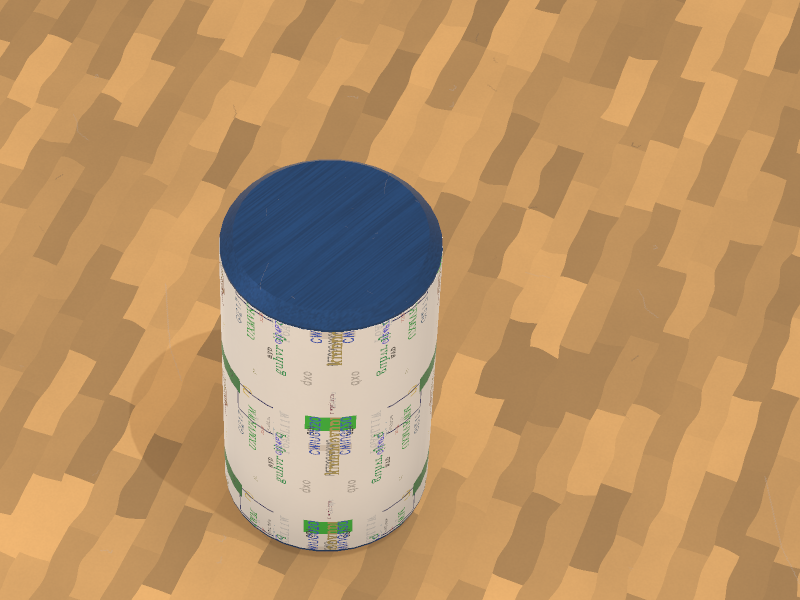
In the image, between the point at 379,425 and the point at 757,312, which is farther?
the point at 757,312

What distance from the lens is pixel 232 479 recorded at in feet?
2.879

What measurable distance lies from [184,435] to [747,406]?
189 mm

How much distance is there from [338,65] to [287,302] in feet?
0.805

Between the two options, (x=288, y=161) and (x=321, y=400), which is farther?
(x=288, y=161)

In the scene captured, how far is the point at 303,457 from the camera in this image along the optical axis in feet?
2.745

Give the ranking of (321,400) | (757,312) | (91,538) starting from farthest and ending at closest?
(757,312) > (91,538) > (321,400)

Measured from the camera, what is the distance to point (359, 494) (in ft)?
2.801

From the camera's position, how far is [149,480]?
0.896 m

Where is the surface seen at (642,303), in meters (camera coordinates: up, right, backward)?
(-0.001, 0.084, -0.950)

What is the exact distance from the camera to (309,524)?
0.864 metres

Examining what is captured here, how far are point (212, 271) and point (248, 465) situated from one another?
4.52 inches

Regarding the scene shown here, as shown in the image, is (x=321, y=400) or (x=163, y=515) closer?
(x=321, y=400)

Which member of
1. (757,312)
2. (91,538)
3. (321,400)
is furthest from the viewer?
(757,312)

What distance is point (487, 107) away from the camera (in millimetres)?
1006

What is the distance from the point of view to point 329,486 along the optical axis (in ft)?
2.781

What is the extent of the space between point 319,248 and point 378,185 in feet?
0.100

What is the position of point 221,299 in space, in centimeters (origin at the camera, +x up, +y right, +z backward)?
(0.0, -5.3, -81.9)

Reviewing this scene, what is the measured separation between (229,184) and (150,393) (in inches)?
3.81

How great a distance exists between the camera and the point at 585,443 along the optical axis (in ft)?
2.989

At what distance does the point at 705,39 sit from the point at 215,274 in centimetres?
21.5

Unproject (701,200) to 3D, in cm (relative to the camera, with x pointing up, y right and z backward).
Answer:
(3.6, 10.8, -98.1)

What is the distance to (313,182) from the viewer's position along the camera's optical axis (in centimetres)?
81.7
